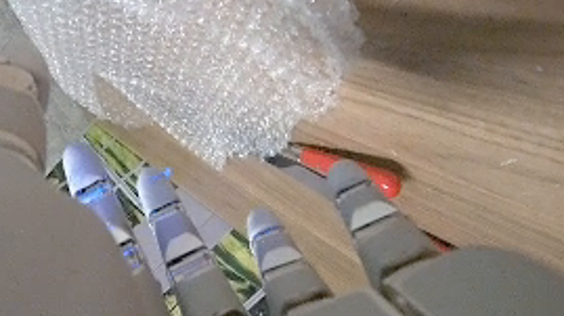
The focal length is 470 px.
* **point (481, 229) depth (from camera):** 12 in
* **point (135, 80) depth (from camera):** 16 in
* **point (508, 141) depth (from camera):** 10 in
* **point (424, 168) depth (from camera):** 12 in
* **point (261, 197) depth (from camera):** 21 in
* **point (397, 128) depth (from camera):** 11 in
